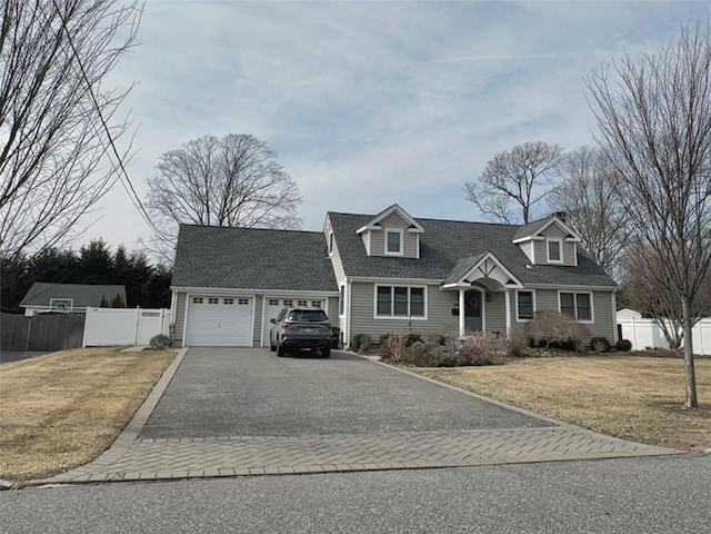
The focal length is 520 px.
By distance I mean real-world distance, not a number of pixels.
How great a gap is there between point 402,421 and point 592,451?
2.78 metres

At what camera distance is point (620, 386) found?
12.2 m

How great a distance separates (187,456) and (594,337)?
874 inches

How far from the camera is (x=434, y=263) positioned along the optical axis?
956 inches

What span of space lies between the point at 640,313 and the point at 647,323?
364 cm

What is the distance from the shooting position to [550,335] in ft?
70.0

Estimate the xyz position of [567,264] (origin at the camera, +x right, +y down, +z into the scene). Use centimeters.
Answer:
(1044, -14, 2584)

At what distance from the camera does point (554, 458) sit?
20.1 feet

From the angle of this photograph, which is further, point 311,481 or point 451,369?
point 451,369

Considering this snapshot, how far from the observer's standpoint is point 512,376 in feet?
44.7

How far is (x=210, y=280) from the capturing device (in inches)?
897

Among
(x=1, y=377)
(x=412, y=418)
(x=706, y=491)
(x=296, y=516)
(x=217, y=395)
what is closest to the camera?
(x=296, y=516)

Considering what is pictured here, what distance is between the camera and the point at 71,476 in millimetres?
5094

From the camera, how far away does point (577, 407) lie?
9.45m

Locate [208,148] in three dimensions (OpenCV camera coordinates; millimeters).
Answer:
(-11535, -9271, 41062)

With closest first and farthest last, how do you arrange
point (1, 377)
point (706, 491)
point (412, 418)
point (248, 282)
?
point (706, 491), point (412, 418), point (1, 377), point (248, 282)

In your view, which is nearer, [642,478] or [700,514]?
[700,514]

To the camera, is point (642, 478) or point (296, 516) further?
point (642, 478)

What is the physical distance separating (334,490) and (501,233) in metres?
24.9

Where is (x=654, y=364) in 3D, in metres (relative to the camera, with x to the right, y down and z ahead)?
(10.08, 3.27, 17.64)

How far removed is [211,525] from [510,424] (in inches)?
217

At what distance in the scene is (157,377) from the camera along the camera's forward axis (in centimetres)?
1207

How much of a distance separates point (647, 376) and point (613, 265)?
81.1 feet
